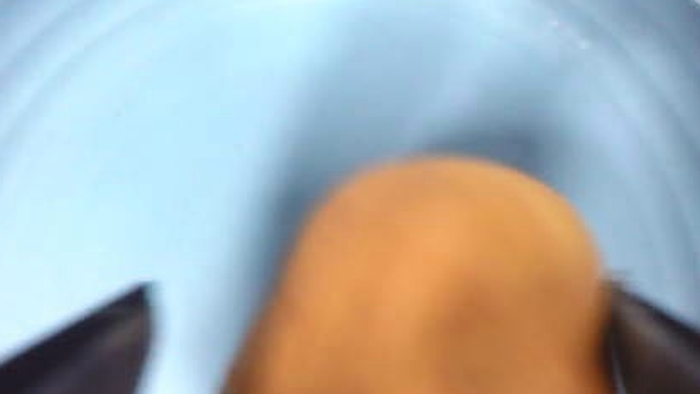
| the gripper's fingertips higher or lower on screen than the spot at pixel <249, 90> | lower |
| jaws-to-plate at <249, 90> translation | left by 29 mm, then up by 25 mm, then forward by 46 mm |
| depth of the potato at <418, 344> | 108 mm |
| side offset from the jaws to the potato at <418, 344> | right by 5 mm |
